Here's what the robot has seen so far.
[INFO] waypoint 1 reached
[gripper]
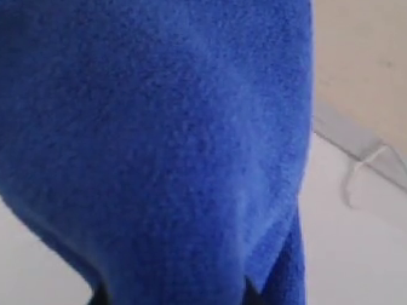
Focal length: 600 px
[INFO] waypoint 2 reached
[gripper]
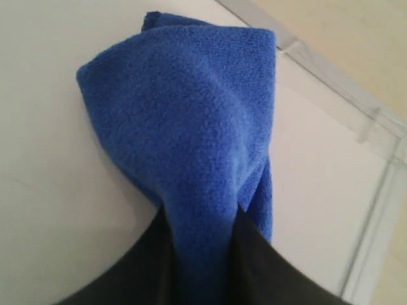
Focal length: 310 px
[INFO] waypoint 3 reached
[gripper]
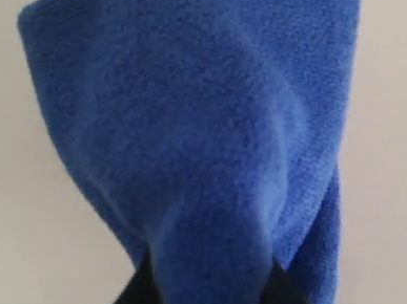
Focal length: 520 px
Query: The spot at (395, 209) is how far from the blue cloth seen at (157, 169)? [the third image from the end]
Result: 6.3 inches
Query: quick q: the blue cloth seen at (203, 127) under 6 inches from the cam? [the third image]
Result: yes
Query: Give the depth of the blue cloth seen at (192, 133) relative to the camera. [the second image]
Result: 4.1 inches
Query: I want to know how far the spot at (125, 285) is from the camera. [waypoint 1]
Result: 4.1 inches
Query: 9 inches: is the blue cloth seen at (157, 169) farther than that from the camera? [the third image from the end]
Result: no
